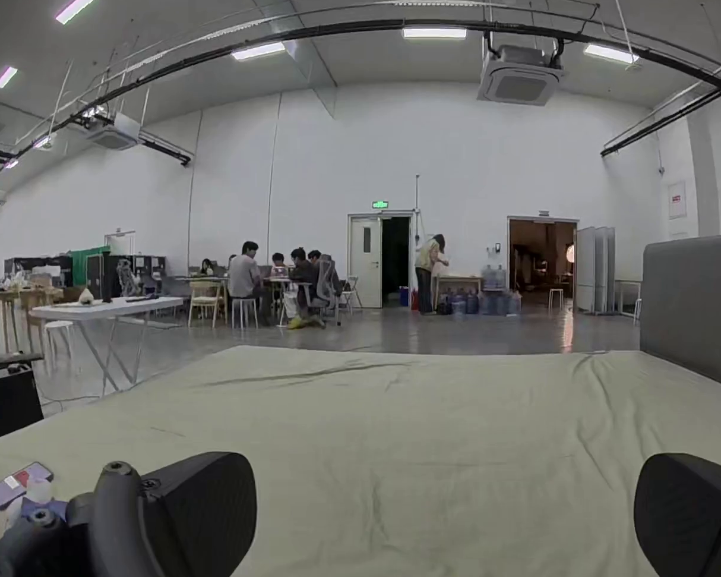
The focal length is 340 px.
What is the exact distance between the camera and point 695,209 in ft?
15.222

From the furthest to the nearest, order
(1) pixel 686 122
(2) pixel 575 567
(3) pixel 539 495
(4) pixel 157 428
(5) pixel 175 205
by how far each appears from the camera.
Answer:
(5) pixel 175 205
(1) pixel 686 122
(4) pixel 157 428
(3) pixel 539 495
(2) pixel 575 567

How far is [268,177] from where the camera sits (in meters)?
7.905

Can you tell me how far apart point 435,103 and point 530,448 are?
8028mm

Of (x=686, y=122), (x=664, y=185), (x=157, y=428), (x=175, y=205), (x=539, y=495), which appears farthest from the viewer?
(x=175, y=205)

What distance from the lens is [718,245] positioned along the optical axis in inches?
25.61

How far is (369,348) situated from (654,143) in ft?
28.388

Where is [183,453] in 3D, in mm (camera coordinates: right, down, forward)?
(-390, 335, 613)

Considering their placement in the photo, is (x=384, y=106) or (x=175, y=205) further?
(x=175, y=205)

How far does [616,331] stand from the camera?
3.995 metres

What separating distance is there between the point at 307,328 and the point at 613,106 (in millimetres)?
8750

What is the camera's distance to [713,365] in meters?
0.663

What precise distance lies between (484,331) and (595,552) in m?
4.705

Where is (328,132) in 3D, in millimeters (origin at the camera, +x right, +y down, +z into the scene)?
(-887, -3676, 7561)

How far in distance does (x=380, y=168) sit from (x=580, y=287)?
17.115 ft

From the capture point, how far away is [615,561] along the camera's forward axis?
0.241 meters

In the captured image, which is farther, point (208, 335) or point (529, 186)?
point (529, 186)

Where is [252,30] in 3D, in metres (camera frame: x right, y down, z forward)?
(-2.273, -4.628, 4.947)

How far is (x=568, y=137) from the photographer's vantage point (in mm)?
6374

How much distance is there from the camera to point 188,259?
8492 mm

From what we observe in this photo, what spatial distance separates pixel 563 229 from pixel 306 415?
8325mm

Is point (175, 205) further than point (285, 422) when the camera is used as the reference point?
Yes

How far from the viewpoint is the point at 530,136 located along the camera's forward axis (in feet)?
21.598
